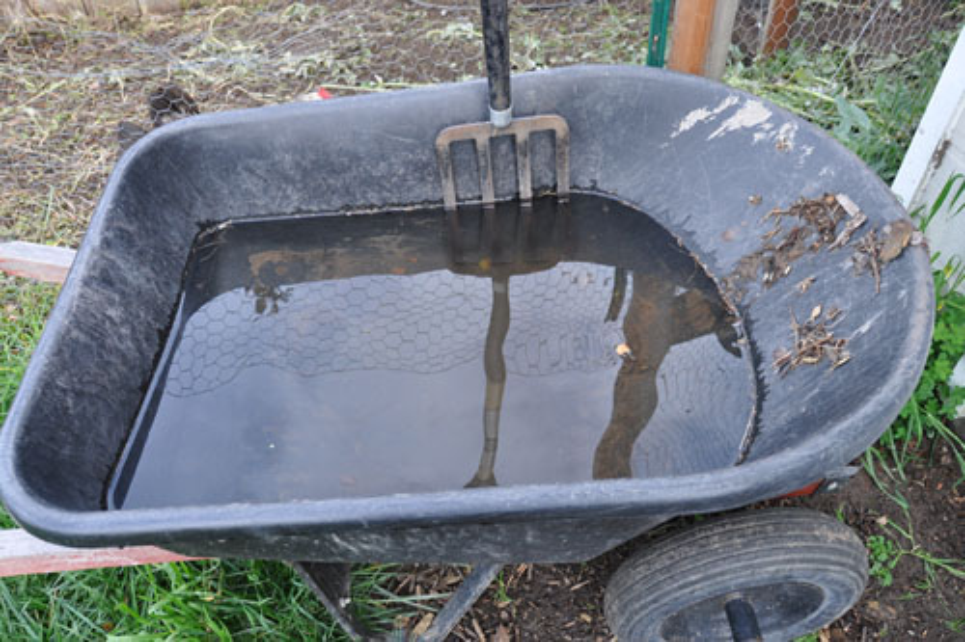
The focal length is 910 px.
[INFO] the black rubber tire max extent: 35 cm
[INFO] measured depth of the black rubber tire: 117 cm
